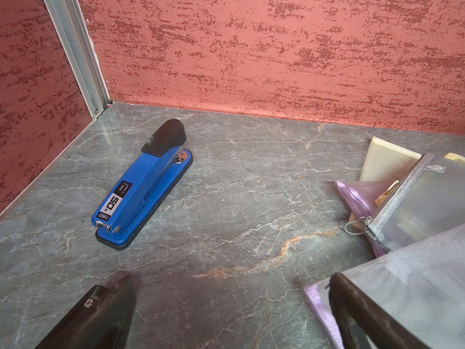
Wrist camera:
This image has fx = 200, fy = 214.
<question>How far must the fingertips go to be at the purple pouch at column 359, row 193?</question>
<answer>It measures 22.3 centimetres.</answer>
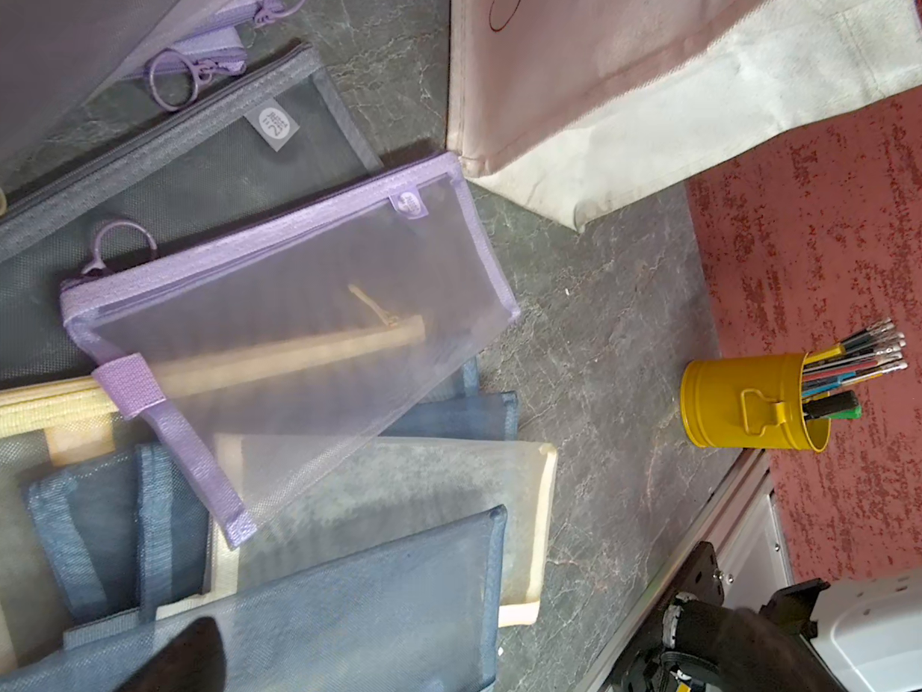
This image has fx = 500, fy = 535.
<question>How far must the fingertips go to be at the bag at column 651, row 40?</question>
<answer>It measures 26.5 centimetres.</answer>
